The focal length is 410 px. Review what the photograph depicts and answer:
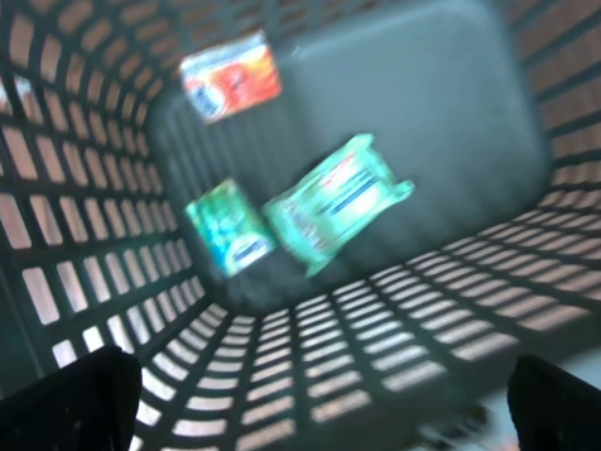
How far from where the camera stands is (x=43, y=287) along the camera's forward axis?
182 mm

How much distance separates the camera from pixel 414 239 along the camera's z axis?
15.44 inches

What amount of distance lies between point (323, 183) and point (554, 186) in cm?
22.1

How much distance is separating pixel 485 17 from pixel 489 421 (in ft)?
1.28

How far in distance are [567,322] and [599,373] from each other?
0.107 ft

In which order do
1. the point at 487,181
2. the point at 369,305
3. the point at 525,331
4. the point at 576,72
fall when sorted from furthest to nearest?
the point at 487,181
the point at 576,72
the point at 369,305
the point at 525,331

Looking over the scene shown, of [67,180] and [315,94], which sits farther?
[315,94]

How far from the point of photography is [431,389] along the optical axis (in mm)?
169

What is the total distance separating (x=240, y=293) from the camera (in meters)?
0.39

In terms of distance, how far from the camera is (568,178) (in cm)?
36.2

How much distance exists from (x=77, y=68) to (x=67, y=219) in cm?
11.3

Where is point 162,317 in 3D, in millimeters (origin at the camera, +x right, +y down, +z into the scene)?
(-93, 62, 282)

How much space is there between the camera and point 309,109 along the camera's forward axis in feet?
1.28

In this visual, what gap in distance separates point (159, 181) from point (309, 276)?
0.528 ft

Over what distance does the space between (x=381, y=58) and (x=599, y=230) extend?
9.53 inches

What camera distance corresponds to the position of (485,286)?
25.6cm

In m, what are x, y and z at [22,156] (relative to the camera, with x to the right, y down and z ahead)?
(-0.134, -0.033, 0.203)

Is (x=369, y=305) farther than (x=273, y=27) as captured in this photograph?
No

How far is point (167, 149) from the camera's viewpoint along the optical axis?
1.265 ft

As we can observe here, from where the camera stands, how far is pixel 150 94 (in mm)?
362

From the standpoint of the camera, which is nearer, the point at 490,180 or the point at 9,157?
the point at 9,157

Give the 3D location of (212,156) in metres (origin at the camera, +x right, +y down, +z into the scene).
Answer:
(-0.082, -0.065, 0.388)

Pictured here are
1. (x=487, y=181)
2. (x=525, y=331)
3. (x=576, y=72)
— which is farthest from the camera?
(x=487, y=181)
